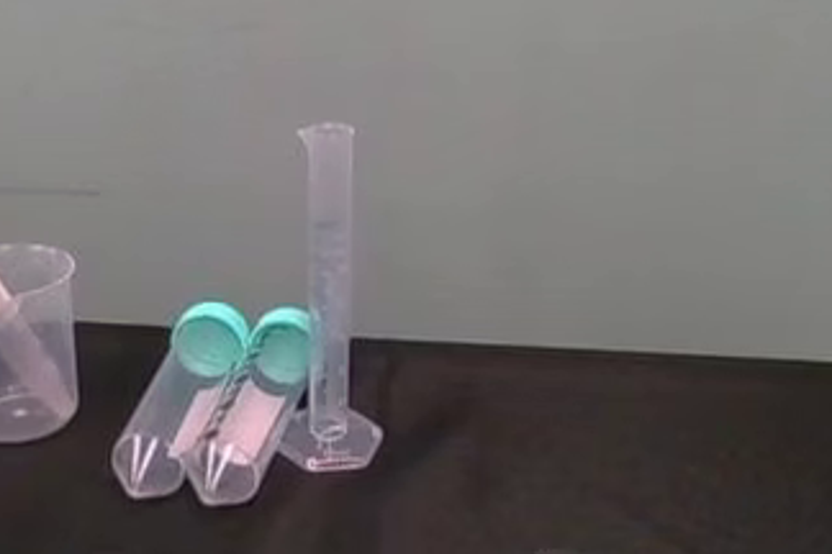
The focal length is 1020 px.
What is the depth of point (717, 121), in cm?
67.5
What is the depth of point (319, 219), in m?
0.37
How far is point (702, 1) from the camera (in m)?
0.65
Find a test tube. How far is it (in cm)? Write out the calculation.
Pixel: (170, 419)
Edge pixels: (149, 386), (209, 415)
Size in pixels = √((209 - 149)² + (415 - 386)²) = 67 px
Actual size ≈ 2.7 cm
Depth = focal length · actual size / size in pixels = 1020 · 2.7 / 67 = 41.1 cm
